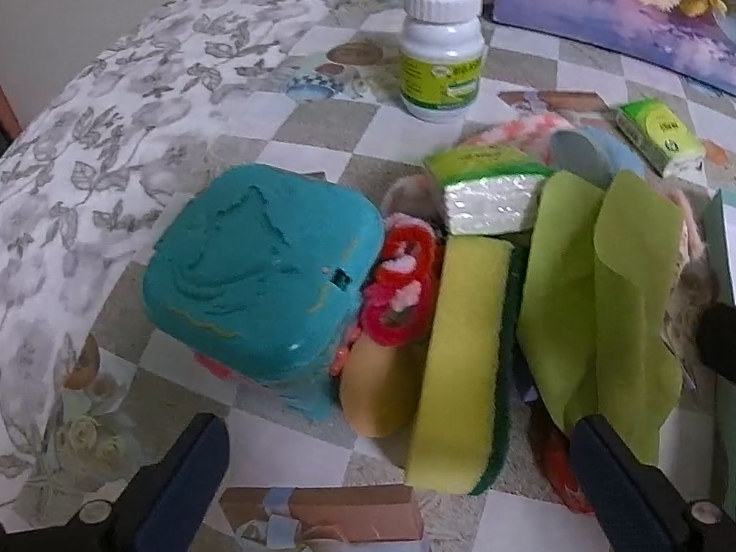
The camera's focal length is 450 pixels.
Input: If a portrait-mode effect kept the foreground crisp and blurred the background, which of the bottle near (440, 40) or the sponge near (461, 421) would end up blurrier?
Output: the bottle
Input: If you spun the picture half a turn, which of the sponge or the bottle near (440, 40) would sit lower in the frame?
Output: the bottle
Input: If the screen darkens row by row starting at the top, which of the sponge or the bottle near (440, 40) goes dark first?
Output: the bottle
Input: If a portrait-mode effect kept the foreground crisp and blurred the background, which of the bottle near (440, 40) or the sponge would end up blurrier?
Output: the bottle
